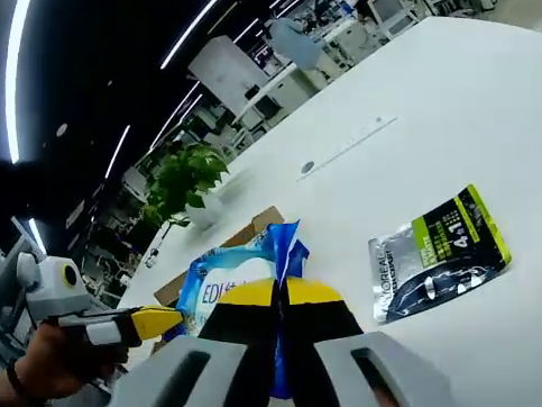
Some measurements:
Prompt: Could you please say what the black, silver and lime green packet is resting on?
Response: The packet is lying on the white table.

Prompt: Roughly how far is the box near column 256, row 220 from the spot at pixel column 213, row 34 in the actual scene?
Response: The distance is about 588.5 cm.

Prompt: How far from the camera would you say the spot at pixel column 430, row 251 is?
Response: Roughly 22.1 cm.

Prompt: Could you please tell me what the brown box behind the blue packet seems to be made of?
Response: Cardboard

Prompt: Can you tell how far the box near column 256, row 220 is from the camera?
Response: About 37.0 cm.

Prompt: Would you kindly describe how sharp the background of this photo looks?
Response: Somewhat blurry and lacking fine detail

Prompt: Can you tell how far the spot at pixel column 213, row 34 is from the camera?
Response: About 446.5 cm.

